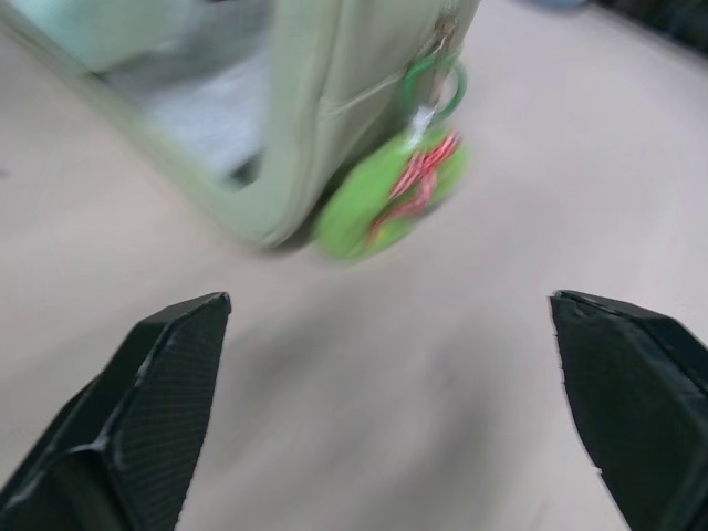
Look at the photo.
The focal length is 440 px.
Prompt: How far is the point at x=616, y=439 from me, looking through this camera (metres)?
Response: 0.073 meters

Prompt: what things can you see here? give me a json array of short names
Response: ["pale green case with a clear panel", "green keychain", "white surface", "two black gripper fingers"]

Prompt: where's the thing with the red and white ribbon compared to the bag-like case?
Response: it's hanging off the case by a ring and resting right next to its corner.

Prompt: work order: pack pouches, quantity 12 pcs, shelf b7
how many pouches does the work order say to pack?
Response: the work order says to pack 12 pcs.

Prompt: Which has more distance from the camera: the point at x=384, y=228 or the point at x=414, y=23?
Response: The point at x=384, y=228

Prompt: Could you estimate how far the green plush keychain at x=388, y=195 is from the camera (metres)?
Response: 0.176 meters

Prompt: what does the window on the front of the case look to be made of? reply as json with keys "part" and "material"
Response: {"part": "front window", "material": "clear plastic"}

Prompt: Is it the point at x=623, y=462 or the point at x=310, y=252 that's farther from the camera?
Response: The point at x=310, y=252

